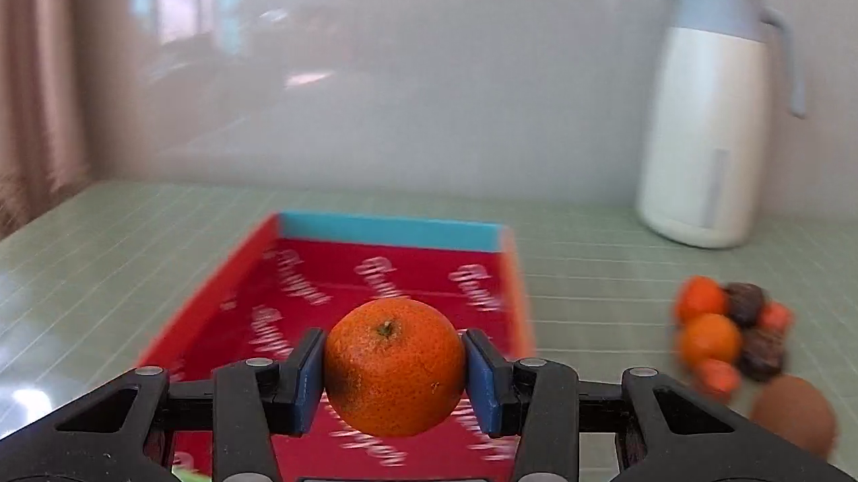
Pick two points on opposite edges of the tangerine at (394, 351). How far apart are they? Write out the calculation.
Actual size ≈ 3.5 cm
Endpoints: (394, 297), (394, 435)
Apparent size = 435 - 297 = 138 px
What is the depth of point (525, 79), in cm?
53.2
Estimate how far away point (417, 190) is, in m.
0.59
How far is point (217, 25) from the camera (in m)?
0.56
